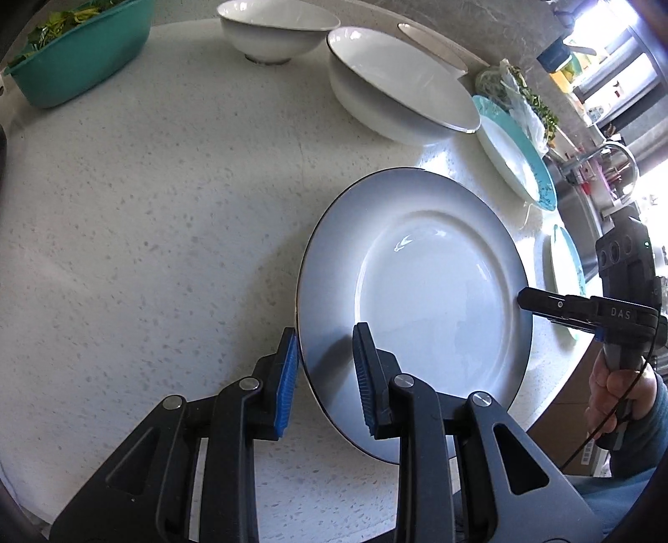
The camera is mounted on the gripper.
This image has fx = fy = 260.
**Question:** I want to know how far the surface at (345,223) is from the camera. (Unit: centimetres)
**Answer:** 13.8cm

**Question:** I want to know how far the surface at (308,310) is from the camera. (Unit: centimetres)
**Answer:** 12.0cm

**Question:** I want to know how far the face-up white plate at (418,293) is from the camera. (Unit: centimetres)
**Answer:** 16.0cm

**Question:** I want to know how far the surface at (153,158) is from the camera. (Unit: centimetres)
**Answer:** 14.1cm

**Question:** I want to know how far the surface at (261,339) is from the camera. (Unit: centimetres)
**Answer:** 13.8cm

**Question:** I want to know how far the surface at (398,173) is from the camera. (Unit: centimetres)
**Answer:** 15.6cm

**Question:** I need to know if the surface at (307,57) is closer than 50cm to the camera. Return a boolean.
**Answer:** true

